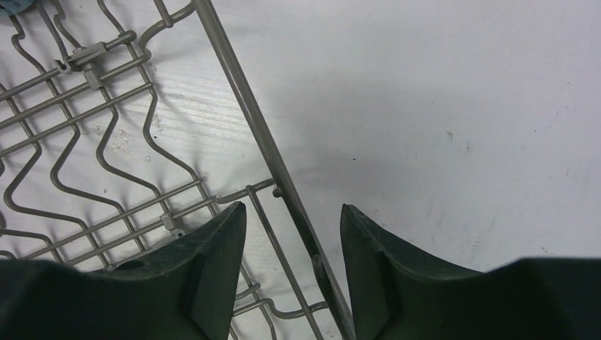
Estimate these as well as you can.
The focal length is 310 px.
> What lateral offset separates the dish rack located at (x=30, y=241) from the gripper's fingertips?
Relative to the jaws, the side-to-side position of the dish rack is 18.8 cm left.
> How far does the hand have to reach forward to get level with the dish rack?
The remaining forward travel before the fingers are even with the dish rack is 1.8 cm.
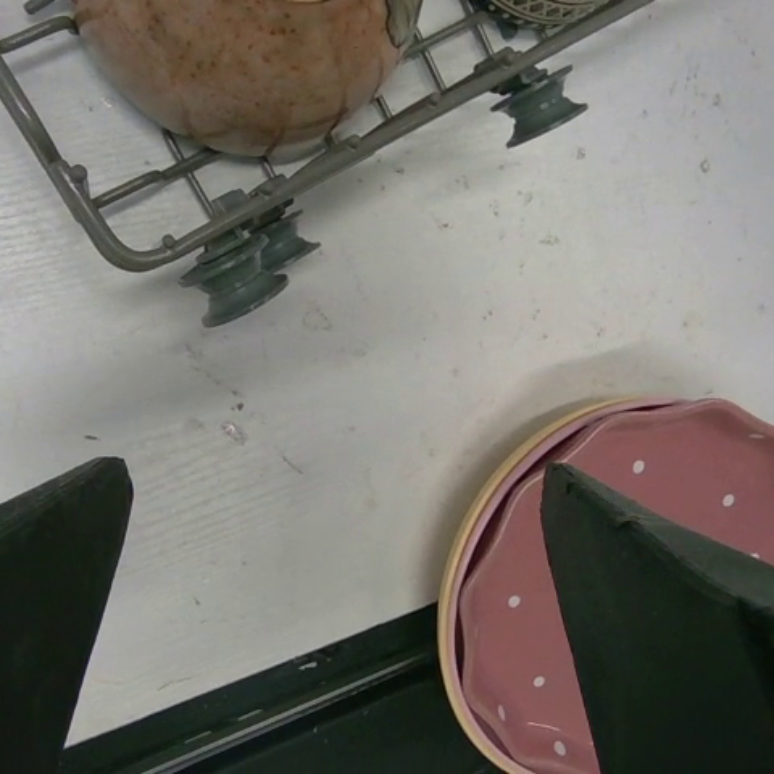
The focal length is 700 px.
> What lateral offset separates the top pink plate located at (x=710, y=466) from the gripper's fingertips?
Relative to the jaws, the side-to-side position of the top pink plate located at (x=710, y=466) is 17.0 cm right.
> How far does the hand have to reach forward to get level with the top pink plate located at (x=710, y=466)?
The remaining forward travel before the fingers are even with the top pink plate located at (x=710, y=466) is 10.1 cm.
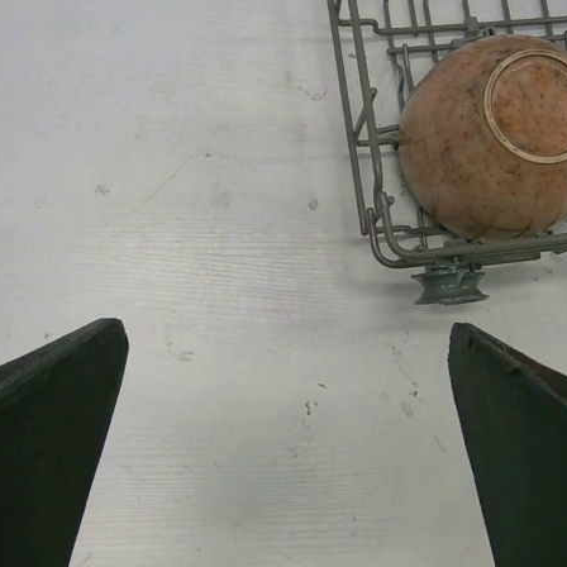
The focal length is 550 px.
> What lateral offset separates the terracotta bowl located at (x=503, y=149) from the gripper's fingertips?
Relative to the jaws, the side-to-side position of the terracotta bowl located at (x=503, y=149) is 10.9 cm right.
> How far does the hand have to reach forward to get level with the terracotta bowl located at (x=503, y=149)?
The remaining forward travel before the fingers are even with the terracotta bowl located at (x=503, y=149) is 15.5 cm.
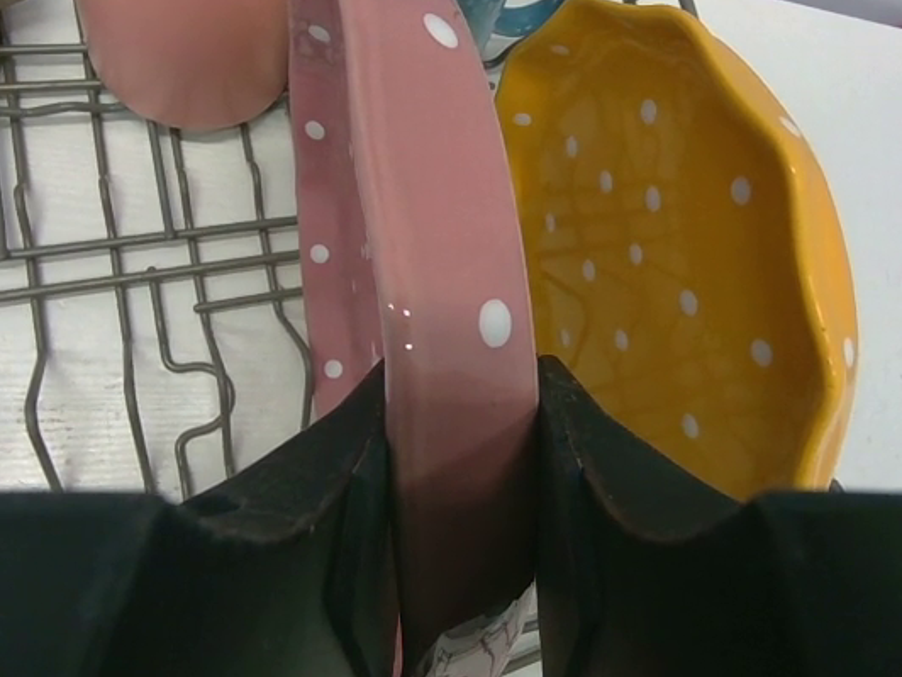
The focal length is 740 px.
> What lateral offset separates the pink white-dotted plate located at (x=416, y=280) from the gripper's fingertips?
Relative to the jaws, the side-to-side position of the pink white-dotted plate located at (x=416, y=280) is 0.6 cm left.
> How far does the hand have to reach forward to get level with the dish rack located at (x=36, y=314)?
The remaining forward travel before the fingers are even with the dish rack is 8.3 cm.
